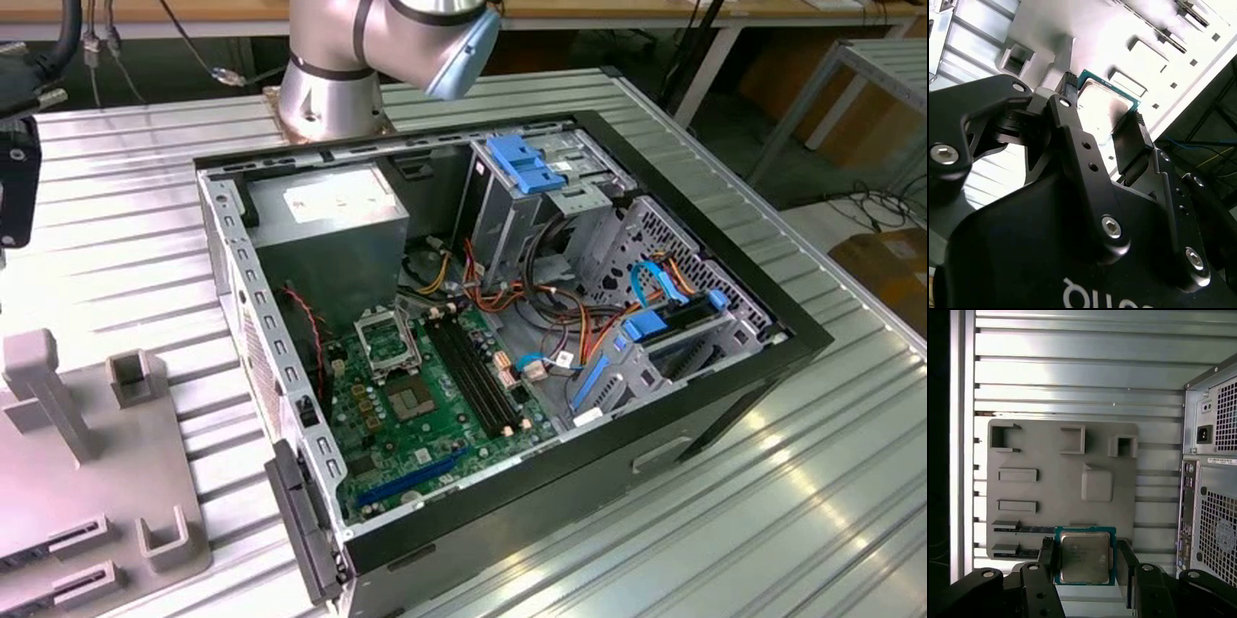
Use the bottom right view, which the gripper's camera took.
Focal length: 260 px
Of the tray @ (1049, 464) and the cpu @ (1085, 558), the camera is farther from the tray.
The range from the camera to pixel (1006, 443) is 36.7 centimeters.
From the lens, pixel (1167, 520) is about 38.4 centimeters away.
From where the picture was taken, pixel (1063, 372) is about 37.1 centimeters away.
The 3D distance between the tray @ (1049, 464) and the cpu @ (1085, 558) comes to 22.9 centimeters.
